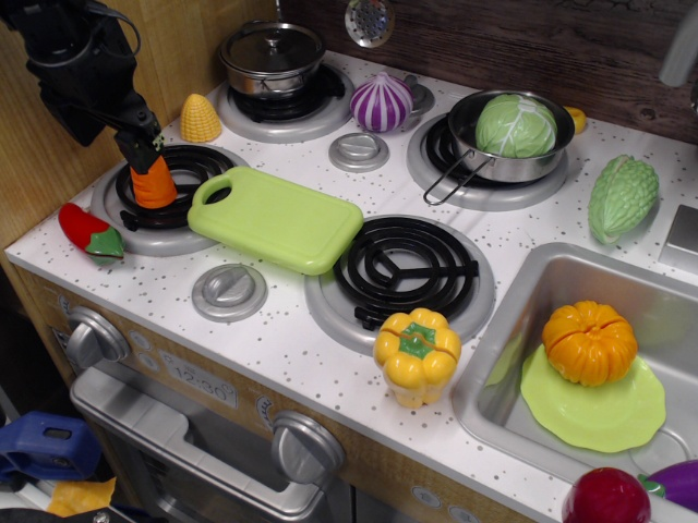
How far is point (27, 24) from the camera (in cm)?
36.5
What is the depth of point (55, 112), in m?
0.458
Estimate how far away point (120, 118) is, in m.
0.420
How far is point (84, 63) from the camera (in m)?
0.399
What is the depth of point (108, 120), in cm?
44.3
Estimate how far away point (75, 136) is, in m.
0.480
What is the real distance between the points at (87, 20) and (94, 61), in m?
0.024
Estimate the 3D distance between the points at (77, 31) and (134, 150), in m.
0.083
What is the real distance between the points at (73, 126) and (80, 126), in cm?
0.6
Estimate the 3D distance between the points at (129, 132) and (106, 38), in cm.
5.9
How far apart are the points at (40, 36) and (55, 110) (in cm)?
8.8
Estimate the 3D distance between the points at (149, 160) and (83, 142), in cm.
5.8
